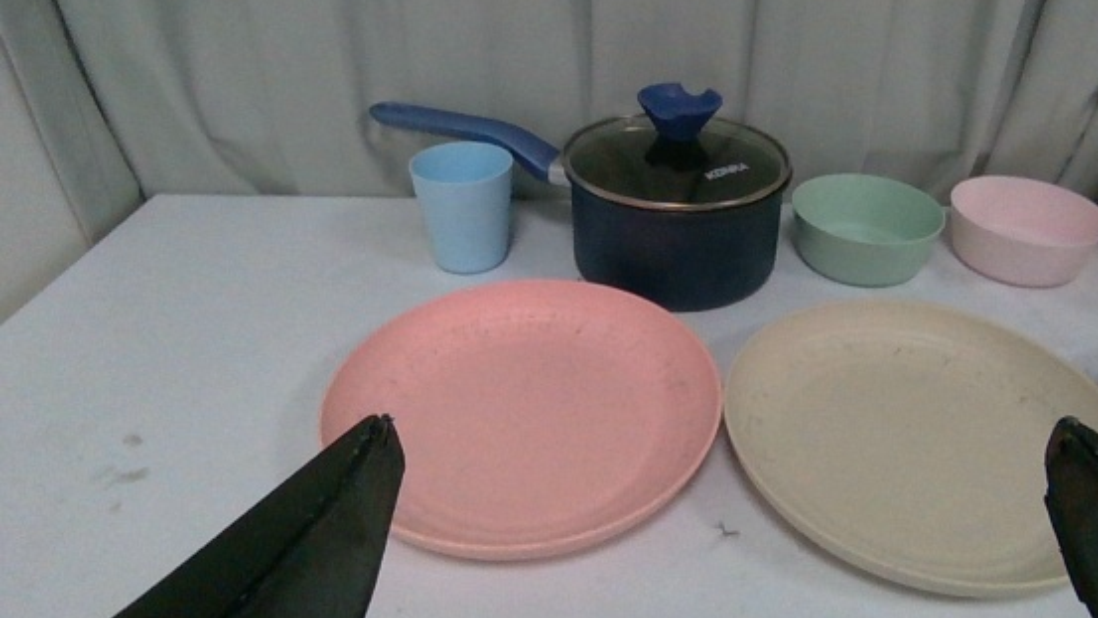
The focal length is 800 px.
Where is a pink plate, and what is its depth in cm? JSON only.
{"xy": [552, 408], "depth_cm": 48.4}
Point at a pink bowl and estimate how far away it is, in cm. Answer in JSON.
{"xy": [1043, 215], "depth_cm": 67.6}
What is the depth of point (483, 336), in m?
0.538
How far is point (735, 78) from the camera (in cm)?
64.2
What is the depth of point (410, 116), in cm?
63.8
